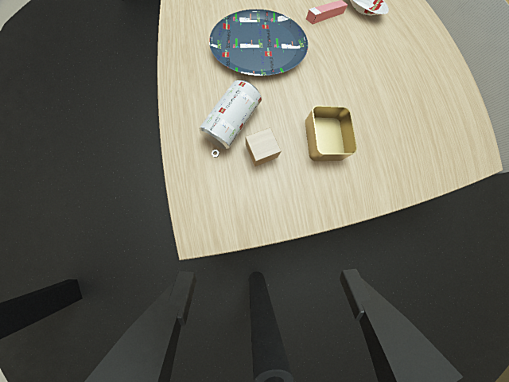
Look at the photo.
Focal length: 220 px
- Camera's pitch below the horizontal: 84 deg
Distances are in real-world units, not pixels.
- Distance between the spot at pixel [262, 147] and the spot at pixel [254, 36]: 31 cm
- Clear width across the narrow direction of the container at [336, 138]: 8 cm
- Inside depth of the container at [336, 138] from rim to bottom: 5 cm
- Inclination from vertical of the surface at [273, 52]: 90 deg
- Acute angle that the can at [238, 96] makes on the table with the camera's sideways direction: 58 deg
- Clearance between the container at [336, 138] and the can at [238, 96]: 9 cm
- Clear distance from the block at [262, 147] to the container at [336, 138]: 6 cm
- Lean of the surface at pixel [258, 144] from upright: 90 deg
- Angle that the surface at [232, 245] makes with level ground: 0 deg
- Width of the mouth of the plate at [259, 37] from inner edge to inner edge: 23 cm
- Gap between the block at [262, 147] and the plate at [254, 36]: 13 cm
